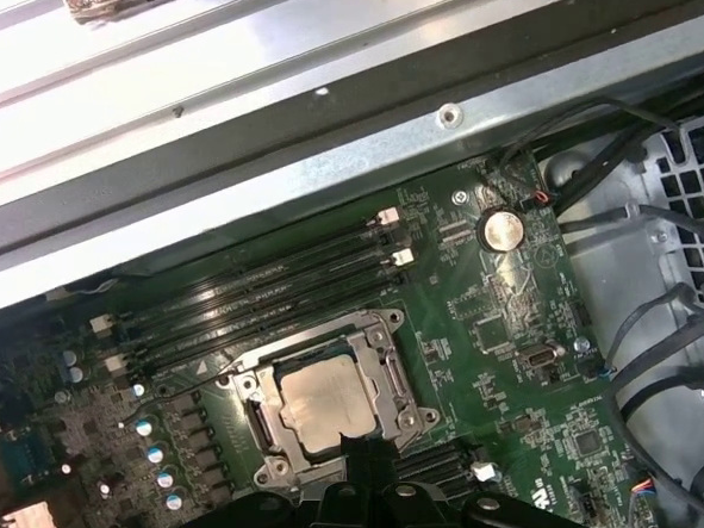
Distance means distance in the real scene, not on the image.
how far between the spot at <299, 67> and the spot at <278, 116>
Approx. 197mm
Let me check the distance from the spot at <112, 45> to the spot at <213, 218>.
Approx. 227mm
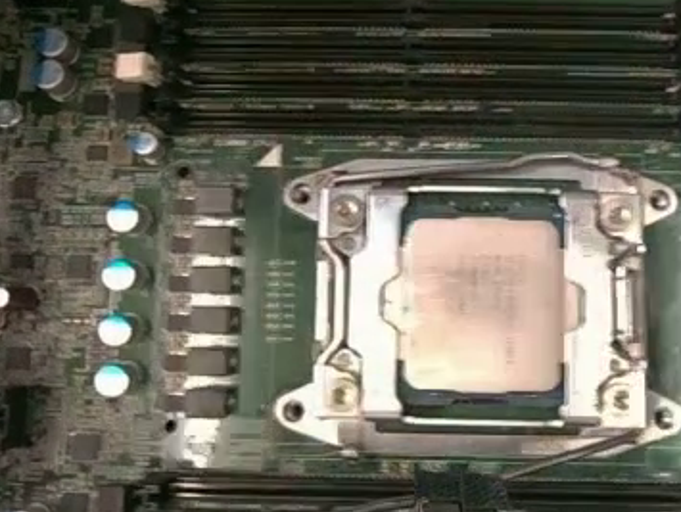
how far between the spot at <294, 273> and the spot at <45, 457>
Approx. 80mm
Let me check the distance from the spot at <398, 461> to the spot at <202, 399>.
Approx. 52mm
